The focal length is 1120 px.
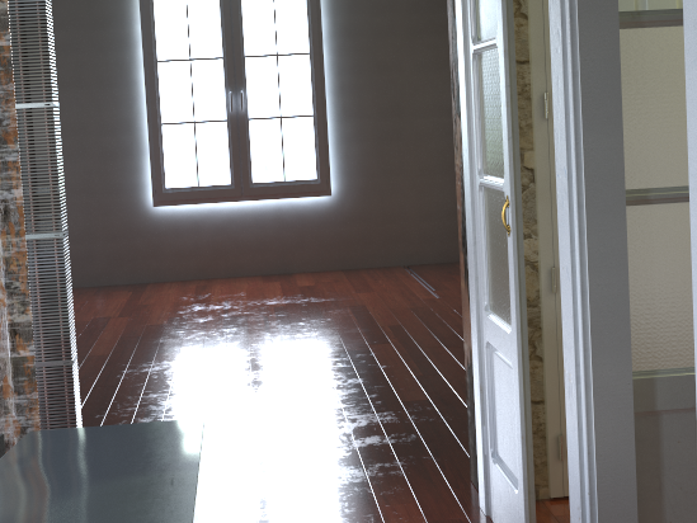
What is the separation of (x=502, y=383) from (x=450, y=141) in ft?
22.0

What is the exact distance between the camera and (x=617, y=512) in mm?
2736

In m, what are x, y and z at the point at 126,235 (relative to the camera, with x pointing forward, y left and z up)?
(9.98, 1.98, 0.23)

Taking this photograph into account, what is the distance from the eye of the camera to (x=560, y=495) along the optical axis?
4.04 metres

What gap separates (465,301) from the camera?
4.16m

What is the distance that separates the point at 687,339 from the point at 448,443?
210 centimetres

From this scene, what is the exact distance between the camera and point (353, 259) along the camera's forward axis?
33.5 feet

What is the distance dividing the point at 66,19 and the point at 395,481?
6654mm

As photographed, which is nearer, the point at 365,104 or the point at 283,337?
the point at 283,337

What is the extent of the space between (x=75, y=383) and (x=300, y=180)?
655cm

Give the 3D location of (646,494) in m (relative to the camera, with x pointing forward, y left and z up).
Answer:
(2.86, -0.75, -0.58)

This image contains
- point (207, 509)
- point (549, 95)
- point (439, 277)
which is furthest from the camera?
point (439, 277)

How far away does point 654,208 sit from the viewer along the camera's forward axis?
9.07 ft

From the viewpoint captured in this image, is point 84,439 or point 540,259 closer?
point 84,439

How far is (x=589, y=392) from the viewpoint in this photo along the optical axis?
2700 millimetres

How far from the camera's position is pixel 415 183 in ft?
33.4

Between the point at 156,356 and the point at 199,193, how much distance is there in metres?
3.22

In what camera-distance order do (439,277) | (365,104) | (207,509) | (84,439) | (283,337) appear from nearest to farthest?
(84,439) → (207,509) → (283,337) → (439,277) → (365,104)

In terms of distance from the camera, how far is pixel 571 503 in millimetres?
2829

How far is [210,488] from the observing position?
438cm

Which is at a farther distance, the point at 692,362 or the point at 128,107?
the point at 128,107

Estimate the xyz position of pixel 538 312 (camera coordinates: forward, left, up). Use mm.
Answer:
(3983, -670, -179)

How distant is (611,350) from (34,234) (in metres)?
1.76
